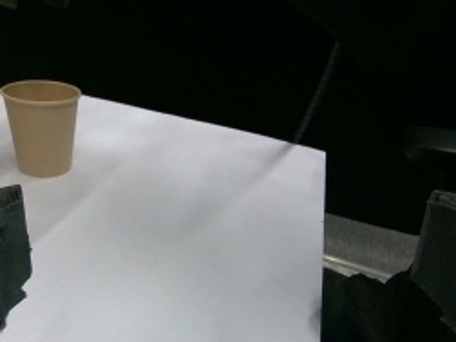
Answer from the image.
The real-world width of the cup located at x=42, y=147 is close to 2.3in.
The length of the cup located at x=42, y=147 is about 4.0in.
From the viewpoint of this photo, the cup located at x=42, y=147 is 14.8in away.
